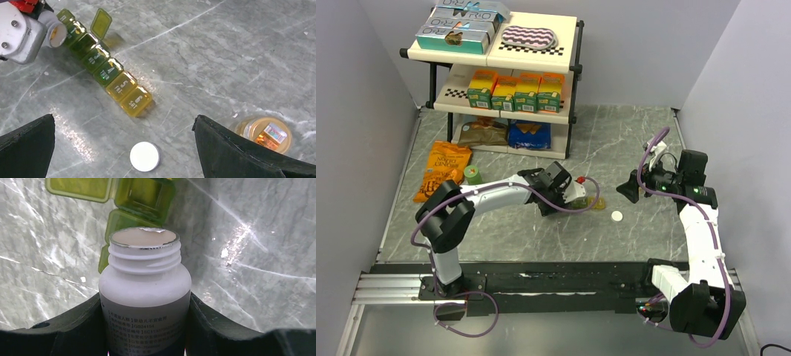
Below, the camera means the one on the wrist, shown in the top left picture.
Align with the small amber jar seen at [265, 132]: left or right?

right

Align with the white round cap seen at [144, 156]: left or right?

right

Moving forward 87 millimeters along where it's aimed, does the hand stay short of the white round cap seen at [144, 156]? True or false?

false

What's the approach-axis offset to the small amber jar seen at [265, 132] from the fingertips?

about 3.5 centimeters

